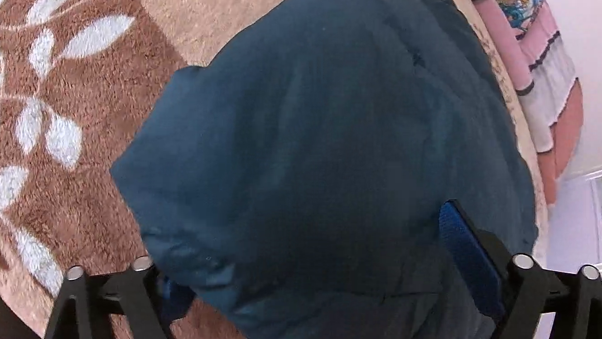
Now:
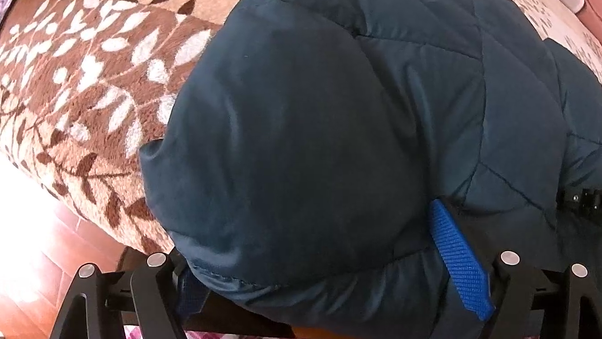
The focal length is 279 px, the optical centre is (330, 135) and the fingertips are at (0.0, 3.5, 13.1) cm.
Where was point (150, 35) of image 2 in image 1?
out of view
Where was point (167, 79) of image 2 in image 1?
[45, 74]
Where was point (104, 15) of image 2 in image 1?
out of view
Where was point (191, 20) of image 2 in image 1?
out of view
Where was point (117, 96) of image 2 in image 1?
out of view
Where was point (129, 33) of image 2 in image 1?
out of view
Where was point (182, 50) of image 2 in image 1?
[84, 33]
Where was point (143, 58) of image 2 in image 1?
[40, 18]
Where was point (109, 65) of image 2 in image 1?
[7, 5]
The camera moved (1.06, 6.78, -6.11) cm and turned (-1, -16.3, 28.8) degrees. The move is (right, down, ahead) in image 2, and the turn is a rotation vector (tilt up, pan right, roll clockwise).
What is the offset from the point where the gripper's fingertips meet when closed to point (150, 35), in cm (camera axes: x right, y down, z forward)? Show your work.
In image 1: out of view, so can't triangulate
Depth ≈ 17.5 cm
Right of the camera ≈ -14.2 cm
Down from the camera ≈ -7.8 cm
Offset = (right, down, depth) − fingertips = (-14.2, -7.8, 17.5) − (0.0, 3.5, 13.1) = (-14.2, -11.3, 4.4) cm
Is that point where the fingertips would close? no
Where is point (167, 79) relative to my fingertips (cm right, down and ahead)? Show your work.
In image 1: (45, 74)
Lens distortion: too large to triangulate
Depth ≈ 16.5 cm
Right of the camera ≈ -11.1 cm
Down from the camera ≈ -3.8 cm
Offset = (right, down, depth) − fingertips = (-11.1, -3.8, 16.5) − (0.0, 3.5, 13.1) = (-11.1, -7.3, 3.4) cm
Is that point where the fingertips would close? no
